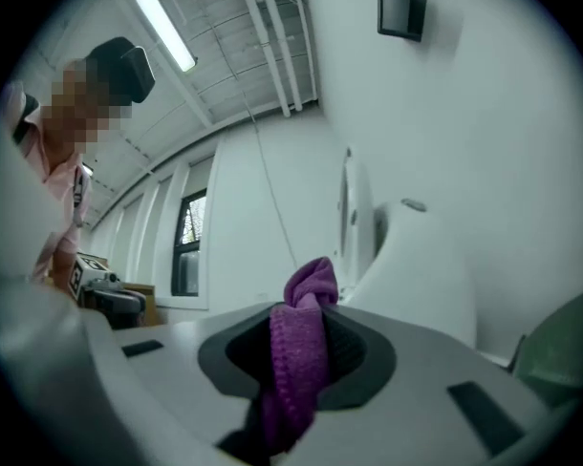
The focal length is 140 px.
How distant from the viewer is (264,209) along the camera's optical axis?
123.6 cm

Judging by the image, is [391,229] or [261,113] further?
[261,113]

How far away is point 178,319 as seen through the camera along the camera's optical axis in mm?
1100

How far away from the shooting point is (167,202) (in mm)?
1662

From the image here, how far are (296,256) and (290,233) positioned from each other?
18.7 centimetres

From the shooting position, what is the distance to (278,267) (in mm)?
1047

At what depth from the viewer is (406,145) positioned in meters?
0.439

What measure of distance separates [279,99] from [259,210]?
58.72 inches

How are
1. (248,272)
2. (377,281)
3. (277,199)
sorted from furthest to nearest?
(277,199), (248,272), (377,281)

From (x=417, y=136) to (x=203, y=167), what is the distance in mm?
2574

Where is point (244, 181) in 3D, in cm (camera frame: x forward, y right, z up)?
(141.0, -49.1, 52.5)

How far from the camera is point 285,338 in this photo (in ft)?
0.225

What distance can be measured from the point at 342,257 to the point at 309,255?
0.593m

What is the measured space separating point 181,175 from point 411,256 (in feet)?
9.207

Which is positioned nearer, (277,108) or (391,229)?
(391,229)

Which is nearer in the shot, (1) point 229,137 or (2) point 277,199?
(2) point 277,199

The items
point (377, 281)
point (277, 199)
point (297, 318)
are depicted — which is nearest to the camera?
point (297, 318)

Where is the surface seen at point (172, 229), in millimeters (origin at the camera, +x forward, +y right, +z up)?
(1682, -1635, 36)

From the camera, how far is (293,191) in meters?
1.226

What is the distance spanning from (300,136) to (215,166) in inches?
43.86

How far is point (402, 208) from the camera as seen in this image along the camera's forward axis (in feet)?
0.682

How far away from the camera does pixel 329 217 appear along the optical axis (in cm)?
107.7

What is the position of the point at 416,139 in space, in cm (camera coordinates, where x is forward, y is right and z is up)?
(37.5, 46.7, 35.0)
